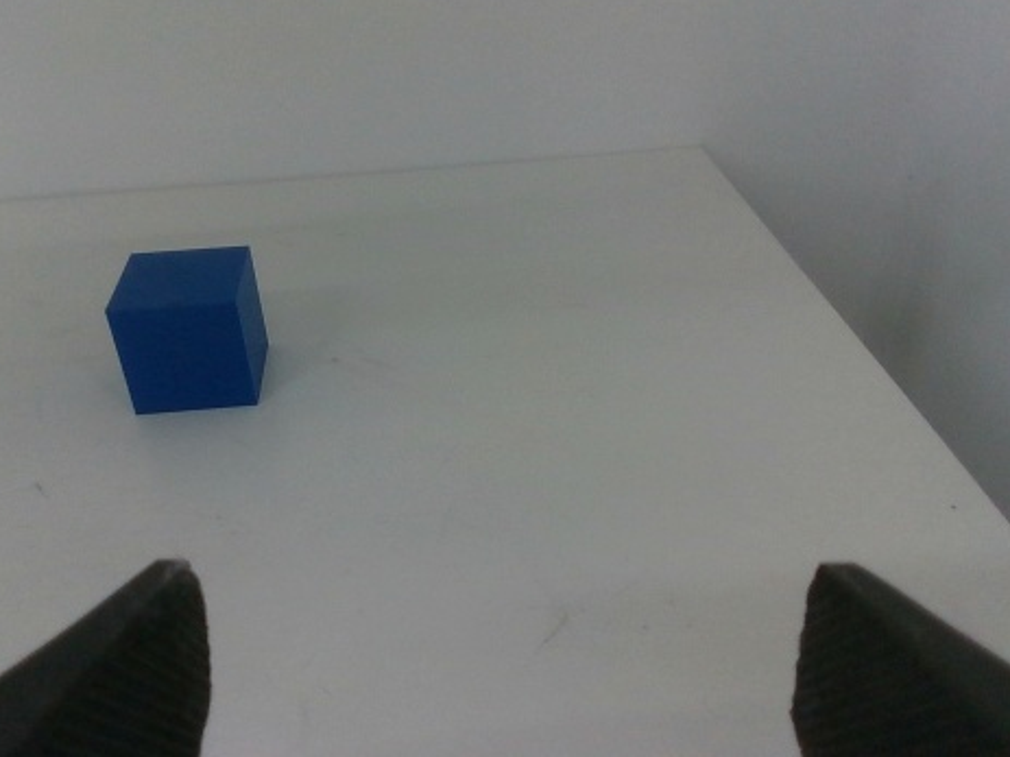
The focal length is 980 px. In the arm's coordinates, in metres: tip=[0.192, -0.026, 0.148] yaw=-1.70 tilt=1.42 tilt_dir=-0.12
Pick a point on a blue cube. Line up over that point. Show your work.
Blue cube: pixel (188, 332)
Going straight down, the gripper lands: below the picture
Gap right in the picture ≈ -0.116 m
Gap up in the picture ≈ 0.260 m
Picture right, in the arm's axes = (cos(yaw), sin(yaw)) = (cos(-1.70), sin(-1.70)) = (-0.129, -0.992)
Picture up, in the arm's axes = (-sin(yaw), cos(yaw)) = (0.992, -0.129)
Move = gap right * picture right + gap up * picture up = -0.116 * (-0.129, -0.992) + 0.260 * (0.992, -0.129) = (0.273, 0.082) m
Goal = tip + move = (0.192, -0.026) + (0.273, 0.082) = (0.465, 0.056) m
Distance to move = sqrt(0.273^2 + 0.082^2) = 0.285 m
Lined up before the move (within 0.02 m)? 0.285 >= 0.02, so no
